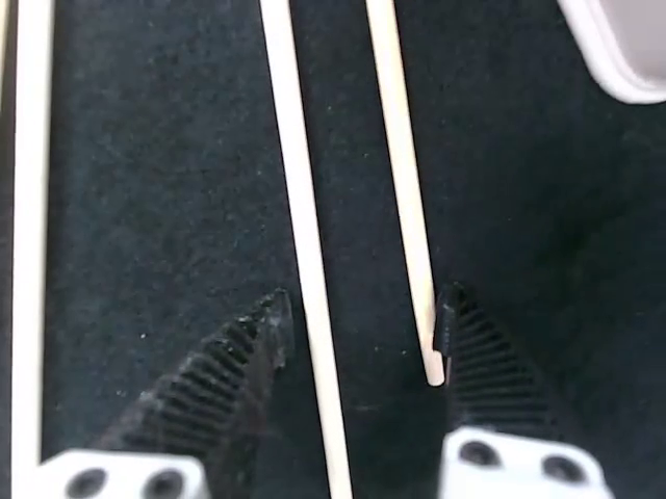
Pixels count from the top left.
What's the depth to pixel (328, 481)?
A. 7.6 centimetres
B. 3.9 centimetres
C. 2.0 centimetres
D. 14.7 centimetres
D

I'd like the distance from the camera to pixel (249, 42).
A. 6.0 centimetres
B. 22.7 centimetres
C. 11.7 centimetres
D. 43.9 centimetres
C

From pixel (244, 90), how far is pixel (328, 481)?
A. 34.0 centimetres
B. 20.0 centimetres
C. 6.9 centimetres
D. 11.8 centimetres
D

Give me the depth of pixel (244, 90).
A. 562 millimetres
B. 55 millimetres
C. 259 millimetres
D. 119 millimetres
D

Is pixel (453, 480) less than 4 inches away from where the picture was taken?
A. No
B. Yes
B

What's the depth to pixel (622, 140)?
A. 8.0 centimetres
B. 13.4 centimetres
B

